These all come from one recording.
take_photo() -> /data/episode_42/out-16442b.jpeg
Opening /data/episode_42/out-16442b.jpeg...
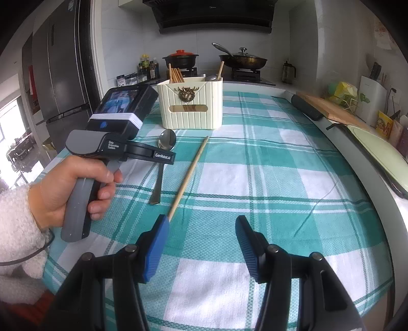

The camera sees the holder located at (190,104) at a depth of 35.2 centimetres.
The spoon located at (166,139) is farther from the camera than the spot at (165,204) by 11.3 centimetres.
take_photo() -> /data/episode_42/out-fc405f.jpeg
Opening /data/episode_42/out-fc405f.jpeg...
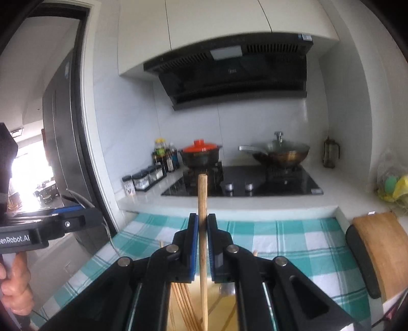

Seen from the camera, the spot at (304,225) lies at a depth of 44.5 centimetres.
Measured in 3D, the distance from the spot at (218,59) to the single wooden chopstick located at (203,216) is 89.1 centimetres.
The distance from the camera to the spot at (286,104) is 83.2 centimetres.
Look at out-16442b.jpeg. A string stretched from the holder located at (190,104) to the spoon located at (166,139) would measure 10.8 centimetres.
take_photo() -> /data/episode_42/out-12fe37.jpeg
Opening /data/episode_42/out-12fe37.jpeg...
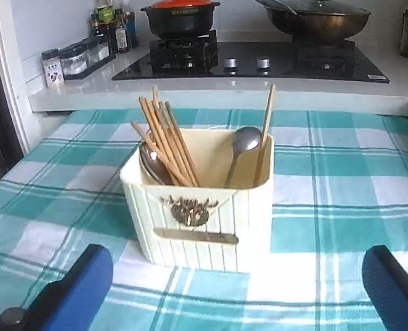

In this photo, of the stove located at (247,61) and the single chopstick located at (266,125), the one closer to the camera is the single chopstick.
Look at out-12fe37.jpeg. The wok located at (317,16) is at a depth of 75.9 centimetres.
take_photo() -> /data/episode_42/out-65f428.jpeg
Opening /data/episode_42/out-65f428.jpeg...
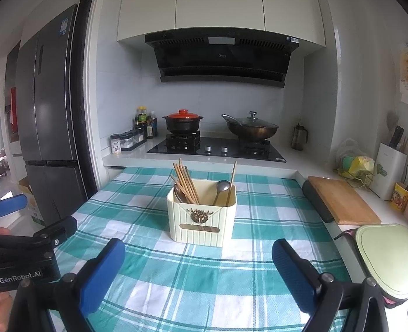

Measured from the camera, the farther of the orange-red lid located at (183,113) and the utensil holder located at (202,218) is the orange-red lid.
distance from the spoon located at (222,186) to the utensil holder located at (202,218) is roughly 12.0 centimetres
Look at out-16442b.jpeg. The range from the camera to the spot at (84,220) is 13.9 centimetres.
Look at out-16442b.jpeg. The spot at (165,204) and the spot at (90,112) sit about 104.2 centimetres from each other.
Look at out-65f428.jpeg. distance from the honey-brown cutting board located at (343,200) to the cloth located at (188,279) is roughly 57.3 centimetres
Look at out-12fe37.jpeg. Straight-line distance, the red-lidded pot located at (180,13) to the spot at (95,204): 64.3 centimetres.
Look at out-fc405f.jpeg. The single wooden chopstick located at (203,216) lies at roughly 11.9 centimetres from the camera.
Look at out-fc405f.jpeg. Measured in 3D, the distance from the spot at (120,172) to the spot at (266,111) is 97.5 centimetres.
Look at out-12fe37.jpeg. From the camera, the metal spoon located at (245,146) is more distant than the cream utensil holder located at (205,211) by 7.2 centimetres.
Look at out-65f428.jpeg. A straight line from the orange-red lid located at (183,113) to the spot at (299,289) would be 108.1 centimetres long.
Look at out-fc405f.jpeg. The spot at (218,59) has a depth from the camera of 68.9 centimetres.
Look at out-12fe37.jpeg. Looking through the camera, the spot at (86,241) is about 44.1 centimetres away.
